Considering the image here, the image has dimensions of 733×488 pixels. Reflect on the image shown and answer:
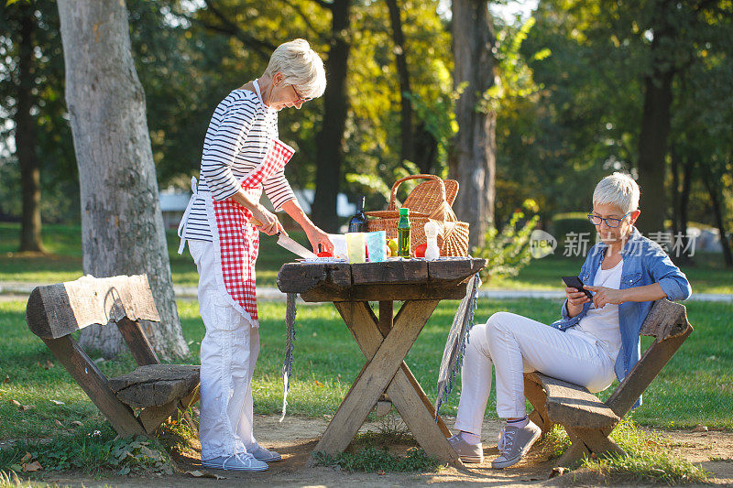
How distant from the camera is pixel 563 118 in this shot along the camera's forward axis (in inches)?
1114

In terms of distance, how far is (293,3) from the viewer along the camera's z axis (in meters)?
23.3

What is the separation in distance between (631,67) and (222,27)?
38.6 feet

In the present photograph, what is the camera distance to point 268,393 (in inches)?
224

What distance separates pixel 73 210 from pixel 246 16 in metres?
36.3

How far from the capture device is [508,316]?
151 inches

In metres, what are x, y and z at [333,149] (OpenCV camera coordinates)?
(-0.85, -2.48, 19.39)

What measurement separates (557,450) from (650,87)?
1722cm

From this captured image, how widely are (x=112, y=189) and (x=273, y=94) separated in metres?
2.96

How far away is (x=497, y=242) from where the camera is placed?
13.8 m

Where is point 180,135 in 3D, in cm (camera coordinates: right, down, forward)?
(-585, -344, 2325)

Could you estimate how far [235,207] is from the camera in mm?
3836

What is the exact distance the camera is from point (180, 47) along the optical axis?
69.2 ft

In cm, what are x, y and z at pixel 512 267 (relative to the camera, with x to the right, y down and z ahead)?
(280, 46, 1412)

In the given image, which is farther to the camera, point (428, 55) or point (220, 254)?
point (428, 55)

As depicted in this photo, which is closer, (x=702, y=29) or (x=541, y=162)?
(x=702, y=29)

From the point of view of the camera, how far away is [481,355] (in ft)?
13.0

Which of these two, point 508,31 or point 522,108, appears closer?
point 508,31

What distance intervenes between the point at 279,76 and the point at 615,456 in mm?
2490

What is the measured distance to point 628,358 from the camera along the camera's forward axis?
3693mm

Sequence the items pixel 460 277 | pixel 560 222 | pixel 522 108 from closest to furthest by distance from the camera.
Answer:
1. pixel 460 277
2. pixel 522 108
3. pixel 560 222

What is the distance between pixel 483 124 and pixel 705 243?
3356 cm

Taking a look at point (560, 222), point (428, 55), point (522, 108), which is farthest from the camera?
point (560, 222)
